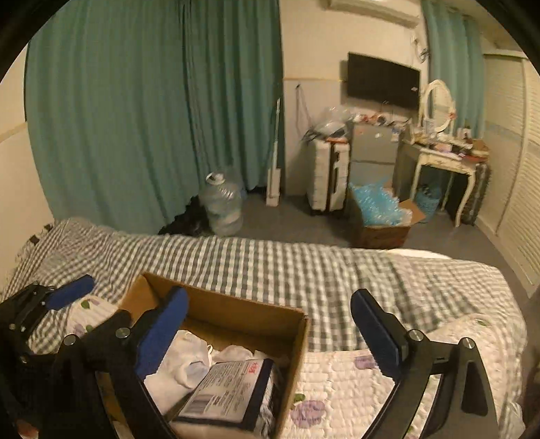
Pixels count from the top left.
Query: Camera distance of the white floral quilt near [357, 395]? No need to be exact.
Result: It's 18 centimetres away.
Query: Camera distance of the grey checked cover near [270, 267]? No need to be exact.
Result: It's 37 centimetres away.
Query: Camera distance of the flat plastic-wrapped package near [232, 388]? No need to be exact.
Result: It's 15 centimetres away.
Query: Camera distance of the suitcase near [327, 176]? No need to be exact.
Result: It's 153 centimetres away.
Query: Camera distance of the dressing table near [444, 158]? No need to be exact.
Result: It's 126 centimetres away.
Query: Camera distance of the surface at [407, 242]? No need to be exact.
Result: It's 136 centimetres away.
